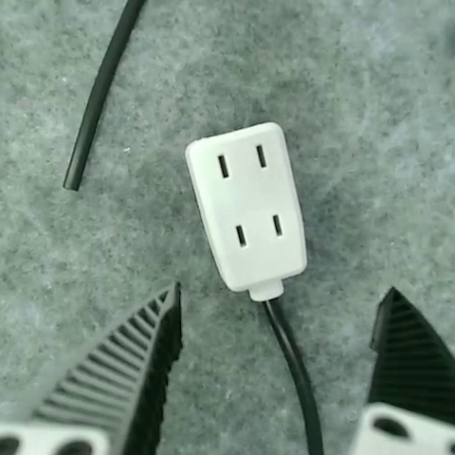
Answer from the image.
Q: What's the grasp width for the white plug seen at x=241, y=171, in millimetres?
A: About 30 mm
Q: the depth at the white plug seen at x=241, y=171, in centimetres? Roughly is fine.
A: About 13 cm
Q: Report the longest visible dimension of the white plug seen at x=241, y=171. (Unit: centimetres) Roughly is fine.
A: About 6 cm
